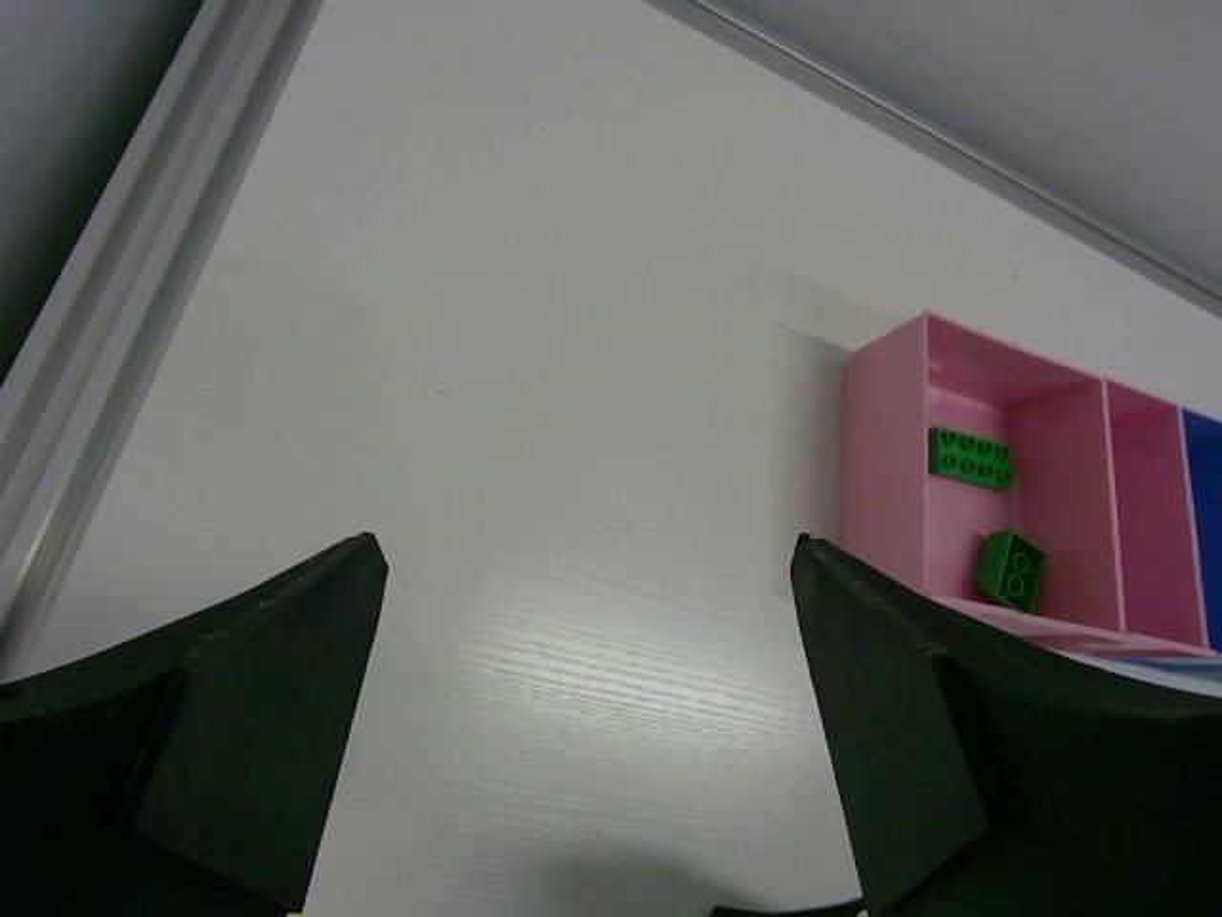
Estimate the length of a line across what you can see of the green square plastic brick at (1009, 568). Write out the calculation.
Physical size ≈ 4.1 cm
Edge pixels: (981, 557), (1042, 581)
Apparent size = √((1042 - 981)² + (581 - 557)²) = 66 px
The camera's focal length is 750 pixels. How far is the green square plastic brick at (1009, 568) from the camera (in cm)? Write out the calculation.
Distance from the camera = focal length × physical size / apparent size = 750 × 4.1 / 66 = 46.6 cm
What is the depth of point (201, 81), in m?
0.38
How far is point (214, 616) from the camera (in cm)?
10.1
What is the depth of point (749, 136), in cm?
50.5
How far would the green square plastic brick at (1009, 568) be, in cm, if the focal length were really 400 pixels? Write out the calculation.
Distance from the camera = focal length × physical size / apparent size = 400 × 4.1 / 66 = 24.8 cm
